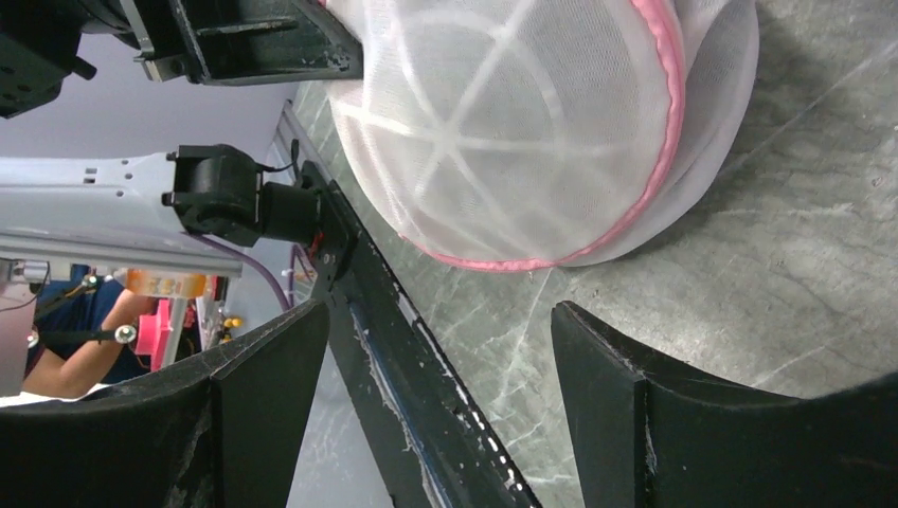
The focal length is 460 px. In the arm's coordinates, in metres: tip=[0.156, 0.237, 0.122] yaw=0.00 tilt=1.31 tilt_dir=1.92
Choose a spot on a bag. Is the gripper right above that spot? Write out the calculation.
Bag: pixel (537, 119)
Going straight down, the gripper lands at: (633, 331)
Error right in the image ≈ 0.024 m (measured in the arm's xy plane; from this camera angle, the point appears left of the landing spot)
Error up in the image ≈ 0.067 m
Image right, in the arm's axes = (cos(yaw), sin(yaw)) = (cos(0.00), sin(0.00)) = (1.000, 0.000)
Image up, in the arm's axes = (-sin(yaw), cos(yaw)) = (0.000, 1.000)
Move = error right × image right + error up × image up = 0.024 × (1.000, 0.000) + 0.067 × (0.000, 1.000) = (0.024, 0.067) m
Goal = tip + move = (0.156, 0.237) + (0.024, 0.067) = (0.180, 0.304) m
Length of the move = √(0.024² + 0.067²) = 0.071 m
Lined up (within 0.02 m)? 0.071 ≥ 0.02, so no
